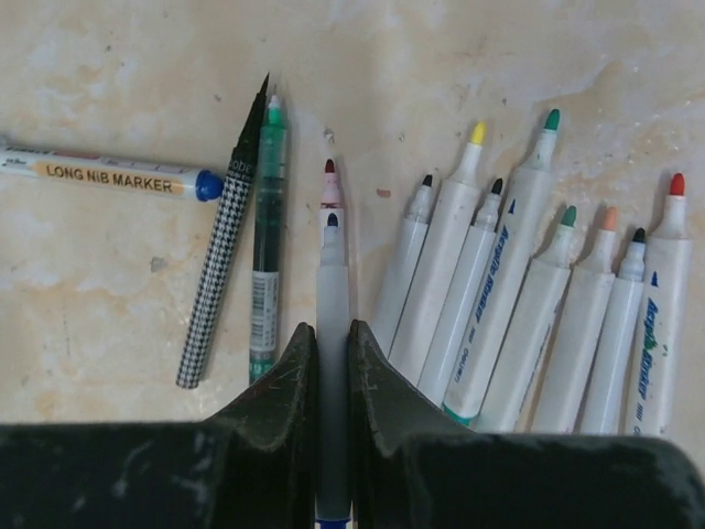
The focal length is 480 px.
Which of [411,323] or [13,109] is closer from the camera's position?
[411,323]

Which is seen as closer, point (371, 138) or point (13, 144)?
point (371, 138)

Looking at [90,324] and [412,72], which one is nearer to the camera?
[412,72]

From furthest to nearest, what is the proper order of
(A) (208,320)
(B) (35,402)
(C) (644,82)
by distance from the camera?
1. (B) (35,402)
2. (A) (208,320)
3. (C) (644,82)

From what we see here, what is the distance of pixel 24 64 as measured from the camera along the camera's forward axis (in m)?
0.18

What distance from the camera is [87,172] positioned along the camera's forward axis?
17.5 cm

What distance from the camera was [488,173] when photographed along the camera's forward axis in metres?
0.16

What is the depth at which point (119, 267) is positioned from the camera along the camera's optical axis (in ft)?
0.62

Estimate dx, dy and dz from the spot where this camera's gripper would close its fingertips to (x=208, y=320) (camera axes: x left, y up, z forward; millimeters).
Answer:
(50, 0, 32)

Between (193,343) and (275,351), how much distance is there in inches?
1.27

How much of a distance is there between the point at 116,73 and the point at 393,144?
0.11m

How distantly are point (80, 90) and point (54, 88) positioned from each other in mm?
12

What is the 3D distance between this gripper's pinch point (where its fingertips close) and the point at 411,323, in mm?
31

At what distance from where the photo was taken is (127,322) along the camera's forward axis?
0.19m

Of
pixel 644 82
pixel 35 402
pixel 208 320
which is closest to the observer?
pixel 644 82

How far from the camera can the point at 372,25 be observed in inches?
6.37

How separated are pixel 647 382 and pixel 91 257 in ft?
0.69

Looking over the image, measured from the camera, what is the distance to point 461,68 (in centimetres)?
15.9

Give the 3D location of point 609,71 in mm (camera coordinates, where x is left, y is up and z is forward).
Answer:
(-82, 62, 152)

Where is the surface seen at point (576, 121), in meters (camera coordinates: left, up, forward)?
(-0.073, 0.047, 0.155)

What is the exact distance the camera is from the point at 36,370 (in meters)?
0.20

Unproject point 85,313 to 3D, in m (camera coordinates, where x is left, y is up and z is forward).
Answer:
(0.111, -0.020, 0.196)

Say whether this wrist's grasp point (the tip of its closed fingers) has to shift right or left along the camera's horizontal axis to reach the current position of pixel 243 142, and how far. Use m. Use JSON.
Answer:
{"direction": "left", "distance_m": 0.034}

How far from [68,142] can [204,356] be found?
10.0cm

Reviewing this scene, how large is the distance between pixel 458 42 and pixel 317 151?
0.196 feet

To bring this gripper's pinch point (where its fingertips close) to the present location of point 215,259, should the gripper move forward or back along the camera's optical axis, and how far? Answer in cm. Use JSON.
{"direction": "forward", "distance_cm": 2.6}

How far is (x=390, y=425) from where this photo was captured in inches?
2.90
